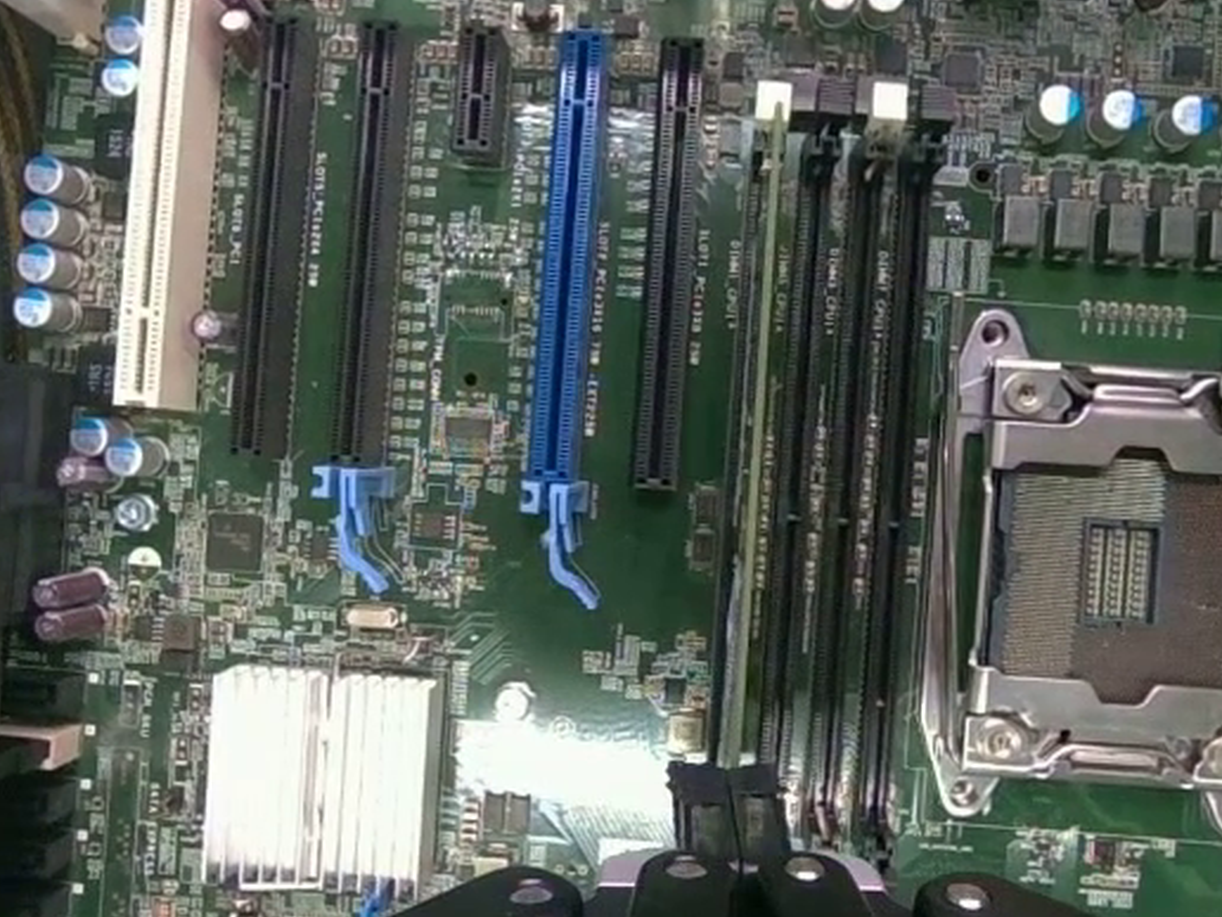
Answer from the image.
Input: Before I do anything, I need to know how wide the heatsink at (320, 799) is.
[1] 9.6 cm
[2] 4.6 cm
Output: [2] 4.6 cm
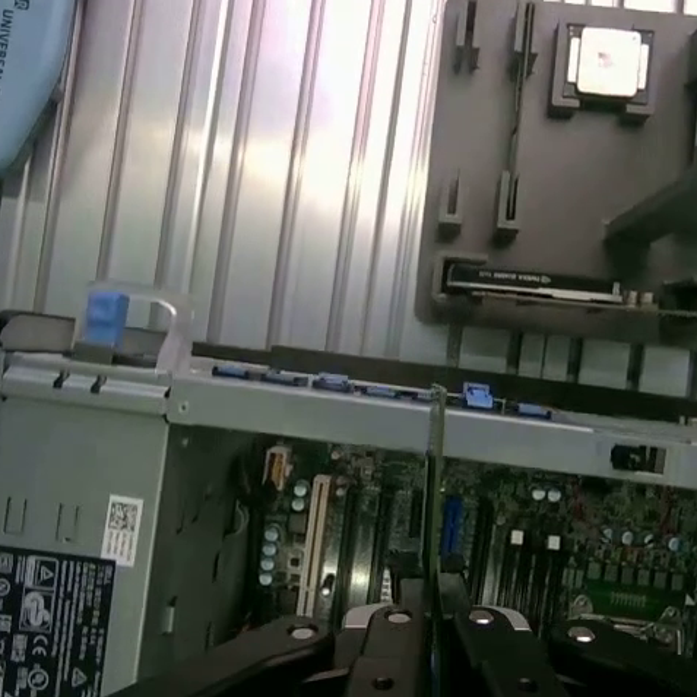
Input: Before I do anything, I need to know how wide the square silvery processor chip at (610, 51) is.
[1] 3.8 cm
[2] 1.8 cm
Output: [1] 3.8 cm
